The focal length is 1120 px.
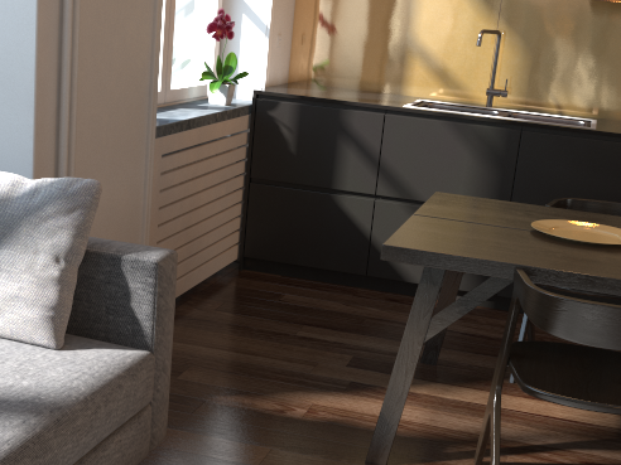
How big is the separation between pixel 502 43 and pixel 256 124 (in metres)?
1.34

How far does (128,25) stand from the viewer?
3.93 m

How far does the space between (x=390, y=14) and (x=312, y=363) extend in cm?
233

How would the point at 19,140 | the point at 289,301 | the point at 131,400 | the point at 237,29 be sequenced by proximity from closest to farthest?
the point at 131,400 → the point at 19,140 → the point at 289,301 → the point at 237,29

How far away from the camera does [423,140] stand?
5238 mm

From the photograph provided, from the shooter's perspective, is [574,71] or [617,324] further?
[574,71]

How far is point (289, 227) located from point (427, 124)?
83 centimetres

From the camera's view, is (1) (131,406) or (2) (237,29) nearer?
(1) (131,406)

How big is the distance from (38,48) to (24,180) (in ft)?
1.79

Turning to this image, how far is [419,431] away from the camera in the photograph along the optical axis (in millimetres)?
3659

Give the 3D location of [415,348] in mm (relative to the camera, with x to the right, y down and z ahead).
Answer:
(314, 346, 3311)

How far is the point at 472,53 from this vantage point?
229 inches

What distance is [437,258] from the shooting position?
10.5ft

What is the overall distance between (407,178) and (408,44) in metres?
0.93

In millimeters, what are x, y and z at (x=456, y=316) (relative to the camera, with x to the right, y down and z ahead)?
(429, 250, 3285)

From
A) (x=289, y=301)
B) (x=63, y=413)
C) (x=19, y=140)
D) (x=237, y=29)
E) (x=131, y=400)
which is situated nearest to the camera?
(x=63, y=413)

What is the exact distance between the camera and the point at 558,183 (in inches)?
202

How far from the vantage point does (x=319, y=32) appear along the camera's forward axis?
5984mm

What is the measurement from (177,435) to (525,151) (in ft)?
7.92

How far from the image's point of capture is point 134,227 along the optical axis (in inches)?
166

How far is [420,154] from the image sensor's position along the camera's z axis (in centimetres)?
525

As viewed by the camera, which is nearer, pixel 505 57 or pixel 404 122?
pixel 404 122

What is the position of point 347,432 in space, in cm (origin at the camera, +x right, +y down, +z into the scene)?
(12, 65, 359)
